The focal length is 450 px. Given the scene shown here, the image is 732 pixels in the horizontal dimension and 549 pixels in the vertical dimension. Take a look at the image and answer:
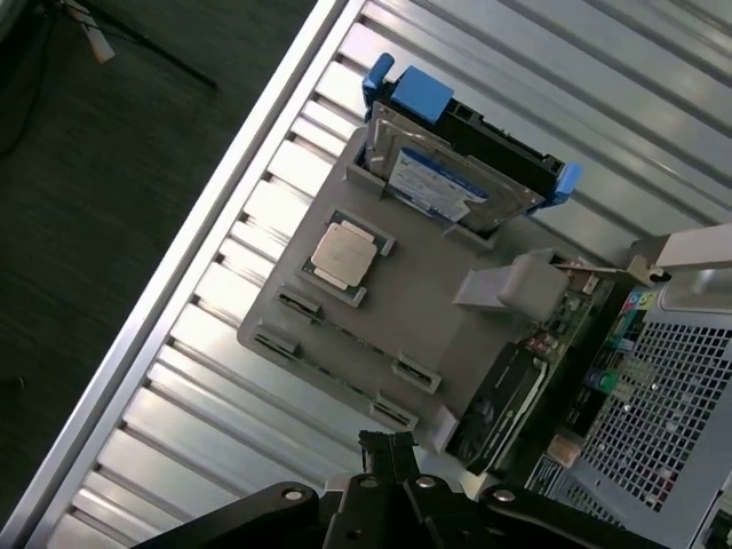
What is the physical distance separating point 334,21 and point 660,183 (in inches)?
12.52

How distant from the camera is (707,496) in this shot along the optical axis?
21.6 centimetres

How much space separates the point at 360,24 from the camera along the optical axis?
0.389 meters

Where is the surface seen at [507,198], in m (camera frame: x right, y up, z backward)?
(0.079, 0.045, -0.249)

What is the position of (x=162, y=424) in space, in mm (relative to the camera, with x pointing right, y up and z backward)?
(-168, -120, -371)

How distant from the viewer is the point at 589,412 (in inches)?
13.21

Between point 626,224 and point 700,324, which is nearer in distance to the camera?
point 700,324

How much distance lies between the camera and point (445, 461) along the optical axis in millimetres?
372

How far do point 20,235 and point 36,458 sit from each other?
1.935 ft

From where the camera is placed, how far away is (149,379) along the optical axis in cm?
37.6

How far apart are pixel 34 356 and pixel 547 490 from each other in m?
1.306

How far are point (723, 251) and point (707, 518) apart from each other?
15.5 cm

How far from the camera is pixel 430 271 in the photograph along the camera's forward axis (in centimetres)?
37.2

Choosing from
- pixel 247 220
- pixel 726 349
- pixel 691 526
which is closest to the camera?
pixel 691 526

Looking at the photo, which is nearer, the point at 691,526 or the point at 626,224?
the point at 691,526

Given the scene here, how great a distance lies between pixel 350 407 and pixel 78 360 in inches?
43.45

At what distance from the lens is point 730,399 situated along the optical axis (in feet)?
0.764

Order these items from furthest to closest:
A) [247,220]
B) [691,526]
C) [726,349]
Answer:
[247,220] → [726,349] → [691,526]

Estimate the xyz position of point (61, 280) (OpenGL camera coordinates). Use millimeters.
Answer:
(-809, -3, -1187)

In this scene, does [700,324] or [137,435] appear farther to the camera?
[137,435]

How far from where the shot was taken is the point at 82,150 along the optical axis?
1207mm

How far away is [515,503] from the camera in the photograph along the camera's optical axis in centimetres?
9.6

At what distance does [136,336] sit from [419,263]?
0.242 metres
